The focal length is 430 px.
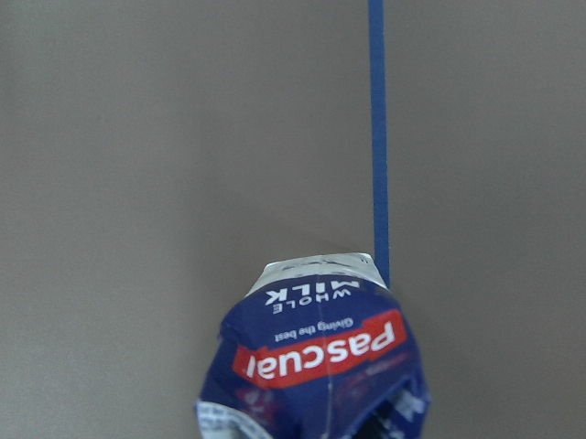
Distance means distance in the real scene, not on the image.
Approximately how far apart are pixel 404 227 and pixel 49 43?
28.2 centimetres

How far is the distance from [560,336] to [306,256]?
0.18 metres

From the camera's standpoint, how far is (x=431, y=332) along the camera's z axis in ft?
0.95

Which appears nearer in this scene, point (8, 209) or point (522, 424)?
point (522, 424)

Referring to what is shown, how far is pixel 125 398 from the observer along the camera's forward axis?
30.7cm

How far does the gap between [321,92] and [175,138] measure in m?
0.11

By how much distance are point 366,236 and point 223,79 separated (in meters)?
0.15

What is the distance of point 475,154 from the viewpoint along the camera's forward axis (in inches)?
11.24

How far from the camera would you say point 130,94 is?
0.30m

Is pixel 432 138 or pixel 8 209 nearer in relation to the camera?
pixel 432 138

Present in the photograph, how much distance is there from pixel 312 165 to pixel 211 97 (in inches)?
3.34

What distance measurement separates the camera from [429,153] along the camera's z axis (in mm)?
287

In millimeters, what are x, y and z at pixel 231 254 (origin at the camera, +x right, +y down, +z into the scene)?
(-44, 23, 299)

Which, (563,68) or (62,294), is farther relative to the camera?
(62,294)

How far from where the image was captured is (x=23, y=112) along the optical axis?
1.004 ft

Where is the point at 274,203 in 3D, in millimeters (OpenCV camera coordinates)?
(-13, -13, 295)

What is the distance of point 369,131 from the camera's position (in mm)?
289

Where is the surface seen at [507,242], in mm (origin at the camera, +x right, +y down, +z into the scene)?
(144, 14, 286)

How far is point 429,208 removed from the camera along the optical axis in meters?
0.29

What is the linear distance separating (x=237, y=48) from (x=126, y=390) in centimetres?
25.6

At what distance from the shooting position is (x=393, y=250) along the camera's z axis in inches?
11.45
